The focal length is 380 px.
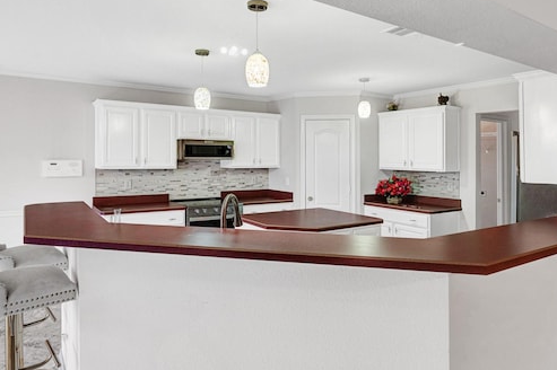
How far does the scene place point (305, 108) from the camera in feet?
18.0

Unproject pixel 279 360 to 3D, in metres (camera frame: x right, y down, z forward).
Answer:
(0.00, 0.70, 1.56)

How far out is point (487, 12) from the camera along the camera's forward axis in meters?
1.45

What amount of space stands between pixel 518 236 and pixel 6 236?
4.69 m

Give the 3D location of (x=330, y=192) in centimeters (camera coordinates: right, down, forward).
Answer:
(74, 10, 554)

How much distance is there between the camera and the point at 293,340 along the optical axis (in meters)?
1.55

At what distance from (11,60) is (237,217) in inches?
121

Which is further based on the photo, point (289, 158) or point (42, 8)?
point (289, 158)

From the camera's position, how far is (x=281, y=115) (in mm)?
5703

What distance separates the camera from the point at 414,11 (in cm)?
146

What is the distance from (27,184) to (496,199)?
5.83 metres

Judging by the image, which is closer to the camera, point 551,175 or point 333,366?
point 333,366

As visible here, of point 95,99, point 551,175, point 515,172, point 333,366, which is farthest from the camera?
point 515,172

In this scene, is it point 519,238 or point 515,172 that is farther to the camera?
point 515,172

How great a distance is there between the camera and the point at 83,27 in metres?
2.74

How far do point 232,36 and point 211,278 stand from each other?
2.12 metres

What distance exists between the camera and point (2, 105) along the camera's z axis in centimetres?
402

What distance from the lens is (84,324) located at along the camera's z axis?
1.57 m

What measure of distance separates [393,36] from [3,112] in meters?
4.07

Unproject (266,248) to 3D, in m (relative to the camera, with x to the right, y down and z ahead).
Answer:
(-0.05, 0.23, 1.39)

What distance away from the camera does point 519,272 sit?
5.89 feet

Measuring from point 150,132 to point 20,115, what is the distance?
1.40 m

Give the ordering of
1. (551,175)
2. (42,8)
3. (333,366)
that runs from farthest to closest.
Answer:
(551,175) → (42,8) → (333,366)
